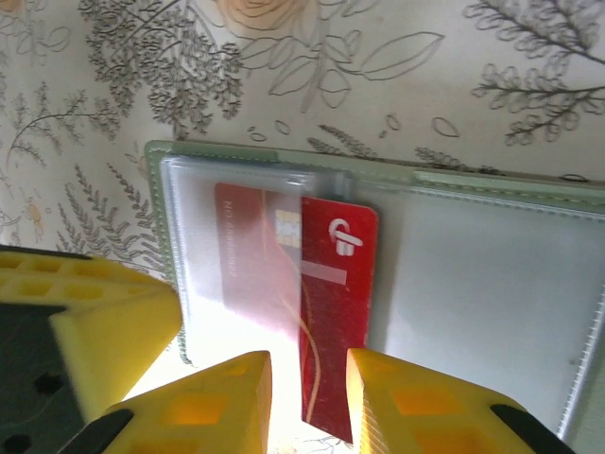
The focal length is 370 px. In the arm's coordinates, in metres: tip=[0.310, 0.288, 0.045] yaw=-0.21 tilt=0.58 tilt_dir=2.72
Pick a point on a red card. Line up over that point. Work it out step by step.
Red card: at (331, 312)
Where the gripper would land: (346, 327)
Gap right in the picture: about -0.005 m
Gap up in the picture: about 0.003 m
Picture right, in the arm's axes = (cos(yaw), sin(yaw)) = (cos(-0.21), sin(-0.21)) = (0.978, -0.208)
Picture up, in the arm's axes = (-sin(yaw), cos(yaw)) = (0.208, 0.978)
Move = gap right * picture right + gap up * picture up = -0.005 * (0.978, -0.208) + 0.003 * (0.208, 0.978) = (-0.004, 0.004) m
New position = tip + move = (0.310, 0.288) + (-0.004, 0.004) = (0.306, 0.292) m
Length of the move = sqrt((-0.004)^2 + 0.004^2) = 0.006 m
Lined up already (within 0.02 m)? 0.006 < 0.02, so yes
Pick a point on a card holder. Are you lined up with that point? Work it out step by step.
Card holder: at (473, 273)
Where the gripper would land: (346, 327)
Gap right in the picture: about 0.032 m
Gap up in the picture: about 0.023 m
Picture right, in the arm's axes = (cos(yaw), sin(yaw)) = (cos(-0.21), sin(-0.21)) = (0.978, -0.208)
Picture up, in the arm's axes = (-sin(yaw), cos(yaw)) = (0.208, 0.978)
Move = gap right * picture right + gap up * picture up = 0.032 * (0.978, -0.208) + 0.023 * (0.208, 0.978) = (0.036, 0.016) m
New position = tip + move = (0.310, 0.288) + (0.036, 0.016) = (0.346, 0.304) m
Length of the move = sqrt(0.036^2 + 0.016^2) = 0.039 m
Lined up (within 0.02 m)? 0.039 >= 0.02, so no
